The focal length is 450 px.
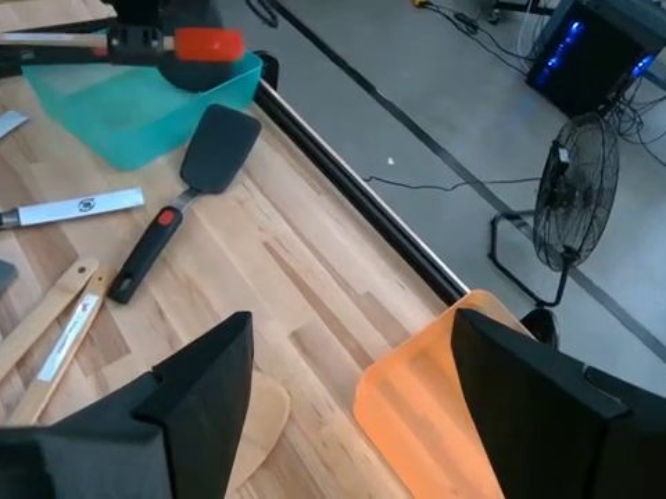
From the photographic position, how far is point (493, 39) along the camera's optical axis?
299.5 centimetres

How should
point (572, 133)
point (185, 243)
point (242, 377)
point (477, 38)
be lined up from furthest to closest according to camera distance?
point (477, 38)
point (572, 133)
point (185, 243)
point (242, 377)

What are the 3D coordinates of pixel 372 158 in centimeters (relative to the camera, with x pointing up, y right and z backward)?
(40.4, 17.5, -201.2)

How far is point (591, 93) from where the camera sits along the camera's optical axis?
2512 mm

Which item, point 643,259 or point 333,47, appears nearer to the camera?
point 643,259

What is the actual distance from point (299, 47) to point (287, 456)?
2401 millimetres

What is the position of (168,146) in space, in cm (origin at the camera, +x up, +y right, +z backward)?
(13.4, -21.4, -57.5)

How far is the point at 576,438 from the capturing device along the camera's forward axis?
0.065 m

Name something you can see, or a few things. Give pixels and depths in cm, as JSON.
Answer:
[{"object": "red-headed spatula", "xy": [206, 45], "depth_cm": 47.8}]

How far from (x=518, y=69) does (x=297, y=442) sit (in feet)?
9.896

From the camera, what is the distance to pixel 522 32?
3.111 meters

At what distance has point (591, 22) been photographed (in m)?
2.382

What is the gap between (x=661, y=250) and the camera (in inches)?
82.50

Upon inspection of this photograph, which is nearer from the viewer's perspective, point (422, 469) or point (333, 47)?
point (422, 469)

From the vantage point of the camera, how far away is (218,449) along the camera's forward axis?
0.256ft

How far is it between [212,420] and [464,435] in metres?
0.429

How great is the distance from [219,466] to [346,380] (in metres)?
0.385

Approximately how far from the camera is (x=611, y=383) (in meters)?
0.070
